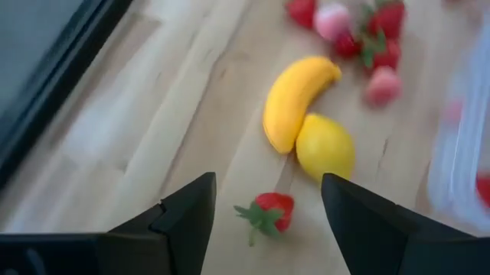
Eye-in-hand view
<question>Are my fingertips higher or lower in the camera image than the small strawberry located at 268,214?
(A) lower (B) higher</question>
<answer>(B)</answer>
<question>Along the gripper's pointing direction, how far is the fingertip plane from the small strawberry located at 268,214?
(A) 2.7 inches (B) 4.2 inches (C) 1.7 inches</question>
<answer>(A)</answer>
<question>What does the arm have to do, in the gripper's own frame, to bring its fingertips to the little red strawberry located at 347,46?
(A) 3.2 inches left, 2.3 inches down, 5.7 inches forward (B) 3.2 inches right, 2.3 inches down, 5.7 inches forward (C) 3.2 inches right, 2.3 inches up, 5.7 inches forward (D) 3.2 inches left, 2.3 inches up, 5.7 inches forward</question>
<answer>(C)</answer>
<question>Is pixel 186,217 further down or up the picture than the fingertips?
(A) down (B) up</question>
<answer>(A)</answer>
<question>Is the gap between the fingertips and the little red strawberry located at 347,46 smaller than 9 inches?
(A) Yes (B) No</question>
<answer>(A)</answer>
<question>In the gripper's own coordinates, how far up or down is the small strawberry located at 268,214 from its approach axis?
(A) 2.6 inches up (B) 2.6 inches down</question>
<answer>(B)</answer>
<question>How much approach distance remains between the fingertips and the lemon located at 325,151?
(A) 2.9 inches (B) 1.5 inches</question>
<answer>(A)</answer>
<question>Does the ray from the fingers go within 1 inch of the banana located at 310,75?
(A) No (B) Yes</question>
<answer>(A)</answer>
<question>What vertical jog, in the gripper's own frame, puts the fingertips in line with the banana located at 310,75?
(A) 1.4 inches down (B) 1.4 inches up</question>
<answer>(B)</answer>
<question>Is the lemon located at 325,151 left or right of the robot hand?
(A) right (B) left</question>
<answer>(A)</answer>
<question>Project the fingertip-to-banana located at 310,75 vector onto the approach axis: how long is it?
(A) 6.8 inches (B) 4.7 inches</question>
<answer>(B)</answer>
